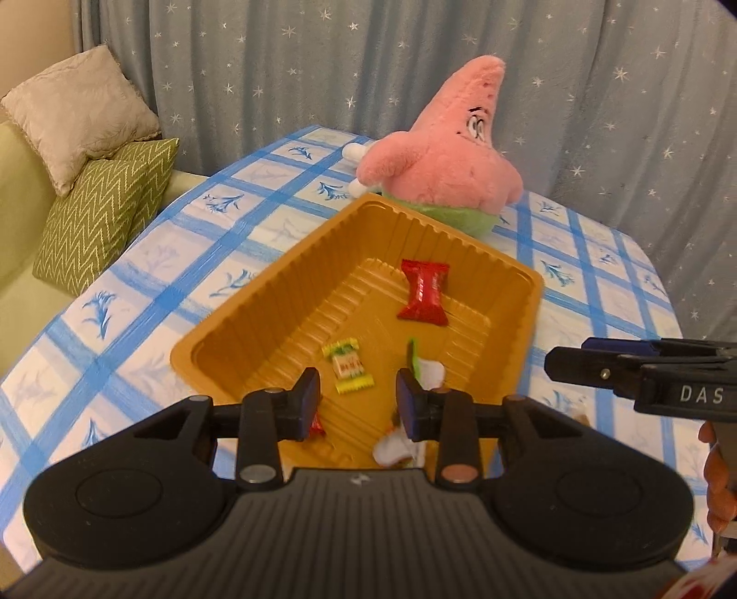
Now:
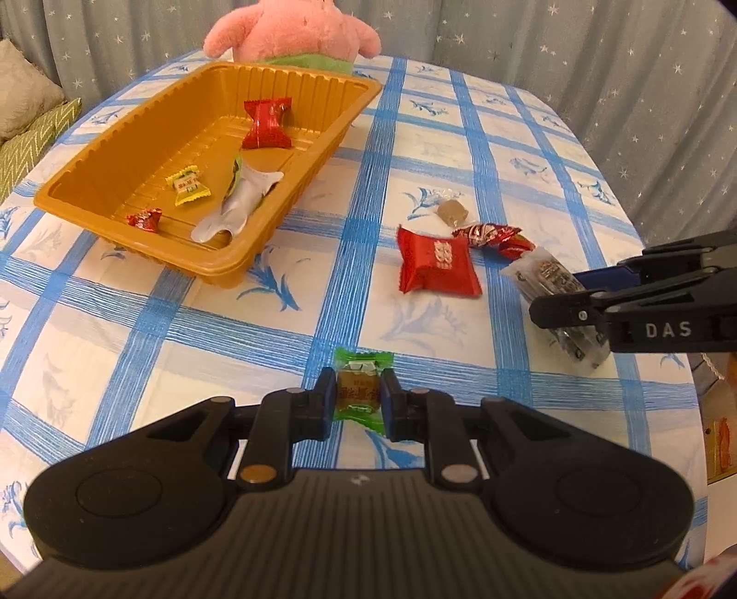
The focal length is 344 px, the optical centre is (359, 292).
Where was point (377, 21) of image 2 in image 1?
[507, 145]
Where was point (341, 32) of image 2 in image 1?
[501, 187]
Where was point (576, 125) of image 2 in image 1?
[662, 267]
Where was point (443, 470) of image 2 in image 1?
on the gripper
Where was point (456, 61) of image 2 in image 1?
[568, 192]
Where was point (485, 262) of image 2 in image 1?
hidden
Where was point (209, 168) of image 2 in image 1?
[366, 341]
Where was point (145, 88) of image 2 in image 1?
[265, 171]
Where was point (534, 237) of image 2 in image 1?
[632, 442]
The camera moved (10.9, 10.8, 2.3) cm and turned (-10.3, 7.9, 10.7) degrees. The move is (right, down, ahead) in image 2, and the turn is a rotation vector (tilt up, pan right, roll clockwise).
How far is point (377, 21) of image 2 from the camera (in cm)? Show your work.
Match in image 1: (507, 145)
Lens distortion: too large to triangulate
Depth ≈ 53.4 cm
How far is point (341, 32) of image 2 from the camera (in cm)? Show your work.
Match in image 1: (501, 187)
Lens distortion: too large to triangulate
Depth ≈ 33.7 cm
